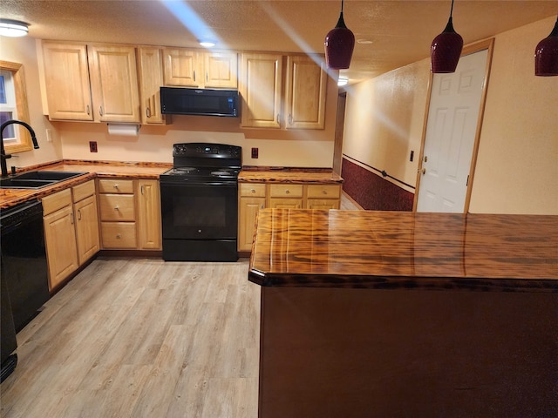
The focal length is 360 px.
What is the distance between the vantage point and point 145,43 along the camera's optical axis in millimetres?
3404

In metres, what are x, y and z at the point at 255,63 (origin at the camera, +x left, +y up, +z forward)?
(0.23, 1.43, 3.51)

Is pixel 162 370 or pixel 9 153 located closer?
pixel 162 370

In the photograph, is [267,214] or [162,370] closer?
[267,214]

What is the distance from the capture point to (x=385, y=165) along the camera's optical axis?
195 inches

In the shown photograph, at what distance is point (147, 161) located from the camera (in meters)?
3.93

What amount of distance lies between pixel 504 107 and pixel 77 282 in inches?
144

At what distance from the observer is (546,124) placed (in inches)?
86.3

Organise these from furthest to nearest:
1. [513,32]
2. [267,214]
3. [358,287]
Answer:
[513,32] → [267,214] → [358,287]

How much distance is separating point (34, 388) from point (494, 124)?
3.40 m

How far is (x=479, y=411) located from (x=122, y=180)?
325cm

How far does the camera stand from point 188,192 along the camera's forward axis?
3.45m

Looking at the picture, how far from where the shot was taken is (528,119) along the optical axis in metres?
2.33

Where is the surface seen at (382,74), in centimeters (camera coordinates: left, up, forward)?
(-149, 194, 517)

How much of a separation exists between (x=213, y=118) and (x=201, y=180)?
0.82 meters

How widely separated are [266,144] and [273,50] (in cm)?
96

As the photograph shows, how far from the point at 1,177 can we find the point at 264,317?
2.80 meters

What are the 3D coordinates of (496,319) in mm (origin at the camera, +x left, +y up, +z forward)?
(-732, -371, 1206)

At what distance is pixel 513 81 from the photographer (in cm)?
246

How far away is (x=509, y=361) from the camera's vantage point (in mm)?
1249

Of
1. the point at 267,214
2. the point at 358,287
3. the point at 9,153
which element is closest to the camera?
the point at 358,287

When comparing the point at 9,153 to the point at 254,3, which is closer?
the point at 254,3

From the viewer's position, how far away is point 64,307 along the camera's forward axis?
2.69 m
